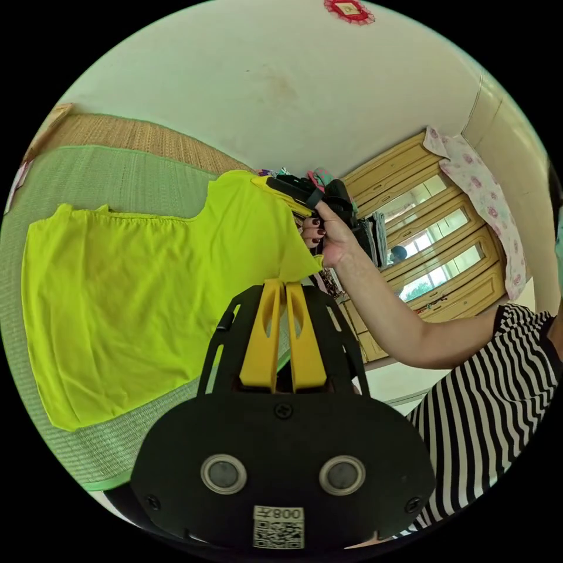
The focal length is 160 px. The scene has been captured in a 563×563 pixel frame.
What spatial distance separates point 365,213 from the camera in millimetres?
1500

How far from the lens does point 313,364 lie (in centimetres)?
6.8

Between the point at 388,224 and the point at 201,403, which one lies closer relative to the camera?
the point at 201,403

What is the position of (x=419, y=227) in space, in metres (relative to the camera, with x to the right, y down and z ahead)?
(1.375, -0.602, 1.264)

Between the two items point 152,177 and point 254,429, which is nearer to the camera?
point 254,429

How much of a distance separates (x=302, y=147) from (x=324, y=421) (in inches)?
56.76

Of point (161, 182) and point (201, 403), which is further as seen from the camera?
point (161, 182)

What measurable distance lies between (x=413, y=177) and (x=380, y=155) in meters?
0.434

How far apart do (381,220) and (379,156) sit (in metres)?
0.924

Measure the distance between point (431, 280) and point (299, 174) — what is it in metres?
1.667

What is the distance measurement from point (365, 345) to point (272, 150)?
209.1 cm

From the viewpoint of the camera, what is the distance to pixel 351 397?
0.162ft

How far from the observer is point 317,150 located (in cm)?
105.2

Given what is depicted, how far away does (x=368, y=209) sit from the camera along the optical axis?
147.9 centimetres

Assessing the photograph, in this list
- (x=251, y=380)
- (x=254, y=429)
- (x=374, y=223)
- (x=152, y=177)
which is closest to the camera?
(x=254, y=429)

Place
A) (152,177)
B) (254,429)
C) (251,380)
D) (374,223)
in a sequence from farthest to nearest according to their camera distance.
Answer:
(374,223), (152,177), (251,380), (254,429)

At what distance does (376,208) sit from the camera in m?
1.426

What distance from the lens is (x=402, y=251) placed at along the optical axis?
55.49 inches

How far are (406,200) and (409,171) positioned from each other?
34.1cm

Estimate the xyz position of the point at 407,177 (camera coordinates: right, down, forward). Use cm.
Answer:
(128.1, -112.7, 117.9)

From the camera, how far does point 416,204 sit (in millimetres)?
1230

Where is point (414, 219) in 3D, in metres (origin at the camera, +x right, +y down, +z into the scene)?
(1.337, -0.687, 1.269)

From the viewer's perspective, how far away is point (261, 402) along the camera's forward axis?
49 mm
